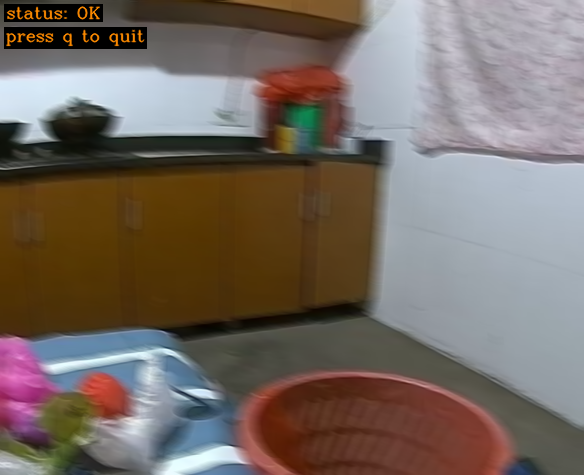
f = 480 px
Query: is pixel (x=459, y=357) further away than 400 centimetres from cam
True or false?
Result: false
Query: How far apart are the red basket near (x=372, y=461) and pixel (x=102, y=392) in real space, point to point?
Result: around 37 centimetres
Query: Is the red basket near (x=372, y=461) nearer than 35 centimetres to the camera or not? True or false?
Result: false
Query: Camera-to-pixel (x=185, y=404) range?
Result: around 49 centimetres
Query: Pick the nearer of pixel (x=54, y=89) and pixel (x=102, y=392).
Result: pixel (x=102, y=392)
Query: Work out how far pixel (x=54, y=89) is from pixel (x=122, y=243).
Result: around 94 centimetres
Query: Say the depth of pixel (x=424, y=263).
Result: around 205 centimetres
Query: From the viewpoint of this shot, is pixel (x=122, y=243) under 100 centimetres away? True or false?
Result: false
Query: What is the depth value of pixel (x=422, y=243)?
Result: around 205 centimetres
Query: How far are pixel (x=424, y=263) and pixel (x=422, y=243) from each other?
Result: around 9 centimetres
